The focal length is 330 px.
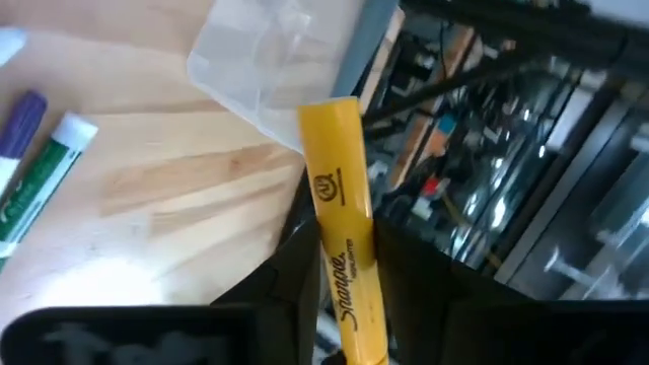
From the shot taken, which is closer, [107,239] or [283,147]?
[107,239]

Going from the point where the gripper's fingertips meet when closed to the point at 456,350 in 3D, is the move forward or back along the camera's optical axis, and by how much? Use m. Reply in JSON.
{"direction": "back", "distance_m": 0.052}

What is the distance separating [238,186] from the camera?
39.9 centimetres

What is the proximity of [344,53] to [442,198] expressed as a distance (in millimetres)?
3652

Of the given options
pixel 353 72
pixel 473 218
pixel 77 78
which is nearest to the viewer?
pixel 77 78

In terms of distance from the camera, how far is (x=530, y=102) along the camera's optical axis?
10.119 feet

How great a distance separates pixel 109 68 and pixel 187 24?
6.4cm

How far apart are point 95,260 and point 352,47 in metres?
0.40

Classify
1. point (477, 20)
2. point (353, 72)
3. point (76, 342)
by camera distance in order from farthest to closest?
point (353, 72)
point (477, 20)
point (76, 342)

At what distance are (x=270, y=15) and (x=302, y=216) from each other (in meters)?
0.35

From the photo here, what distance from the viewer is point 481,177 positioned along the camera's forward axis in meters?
3.57

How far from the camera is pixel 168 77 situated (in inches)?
9.65

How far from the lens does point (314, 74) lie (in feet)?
1.41

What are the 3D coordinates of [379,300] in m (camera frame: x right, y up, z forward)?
(0.019, -0.040, 0.109)

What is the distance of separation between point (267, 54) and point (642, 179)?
153.40 inches

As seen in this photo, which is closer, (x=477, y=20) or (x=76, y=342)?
(x=76, y=342)

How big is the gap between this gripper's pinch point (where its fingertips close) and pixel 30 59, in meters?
0.19

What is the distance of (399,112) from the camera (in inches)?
18.01

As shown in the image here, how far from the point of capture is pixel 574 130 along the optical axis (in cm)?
304.3

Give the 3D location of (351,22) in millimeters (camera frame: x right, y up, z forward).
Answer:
(39, 213, 445)

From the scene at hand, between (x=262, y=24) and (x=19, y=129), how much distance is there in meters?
0.20

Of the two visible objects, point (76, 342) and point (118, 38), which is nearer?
point (76, 342)

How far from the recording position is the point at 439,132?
1.82 metres

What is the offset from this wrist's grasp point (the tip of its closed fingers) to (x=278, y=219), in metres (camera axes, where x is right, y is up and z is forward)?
(-0.084, -0.047, 0.444)

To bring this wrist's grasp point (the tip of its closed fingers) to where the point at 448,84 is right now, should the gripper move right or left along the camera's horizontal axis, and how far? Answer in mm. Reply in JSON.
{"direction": "right", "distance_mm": 152}

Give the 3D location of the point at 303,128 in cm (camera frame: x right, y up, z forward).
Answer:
(-0.5, 1.5, 9.3)

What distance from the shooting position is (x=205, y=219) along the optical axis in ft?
1.22
